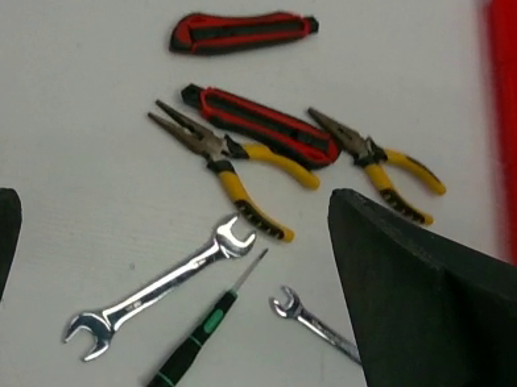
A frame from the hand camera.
> How far would my fingertips travel in a straight line to get to the large wrench near 223,245 in centimeters? Answer in a sentence.
The fingertips are 28.1 cm from the large wrench near 223,245.
> left or right of the gripper, the small wrench near 290,308? Answer in a sentence.
The answer is right.
> In 3D, how far are the fingertips from the green screwdriver near 173,370 in centimeters? Answer in a sentence.
The gap is 26.7 cm.
> Please estimate how far the small wrench near 290,308 lies ahead of the gripper tips along its pointing axis. I need it in centimeters. Tell me briefly.
About 8.0 cm.
